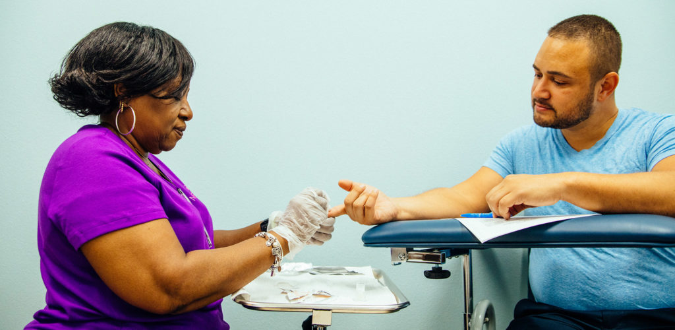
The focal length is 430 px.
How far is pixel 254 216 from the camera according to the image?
167 centimetres

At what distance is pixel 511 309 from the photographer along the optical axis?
1653 millimetres

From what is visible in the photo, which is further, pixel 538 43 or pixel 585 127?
pixel 538 43

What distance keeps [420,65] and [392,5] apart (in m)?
0.26

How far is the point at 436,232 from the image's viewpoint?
0.89 m

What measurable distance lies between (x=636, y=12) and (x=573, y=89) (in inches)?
25.1

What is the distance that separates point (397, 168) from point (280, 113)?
50cm

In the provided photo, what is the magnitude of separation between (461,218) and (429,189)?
66 centimetres

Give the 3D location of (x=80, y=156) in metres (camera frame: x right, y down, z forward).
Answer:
(-0.53, -0.02, 0.89)

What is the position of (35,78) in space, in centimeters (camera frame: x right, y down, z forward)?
(-119, -34, 171)

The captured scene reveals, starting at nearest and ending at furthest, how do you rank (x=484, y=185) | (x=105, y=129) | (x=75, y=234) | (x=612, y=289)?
(x=75, y=234) → (x=105, y=129) → (x=612, y=289) → (x=484, y=185)

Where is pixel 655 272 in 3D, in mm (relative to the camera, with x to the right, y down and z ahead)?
(866, 293, 1182)

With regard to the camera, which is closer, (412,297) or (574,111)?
(574,111)

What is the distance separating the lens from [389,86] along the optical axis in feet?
5.51

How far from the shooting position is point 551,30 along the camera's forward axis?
4.52 feet

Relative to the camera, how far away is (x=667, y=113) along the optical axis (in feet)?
5.33

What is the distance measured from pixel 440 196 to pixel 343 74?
612mm

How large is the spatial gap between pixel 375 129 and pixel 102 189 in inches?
40.8

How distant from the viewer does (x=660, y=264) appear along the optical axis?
1185 mm

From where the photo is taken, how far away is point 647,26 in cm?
163

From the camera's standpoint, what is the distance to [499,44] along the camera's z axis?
1.67 metres

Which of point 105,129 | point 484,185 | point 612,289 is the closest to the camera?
point 105,129

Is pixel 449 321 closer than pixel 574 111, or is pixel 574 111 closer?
pixel 574 111
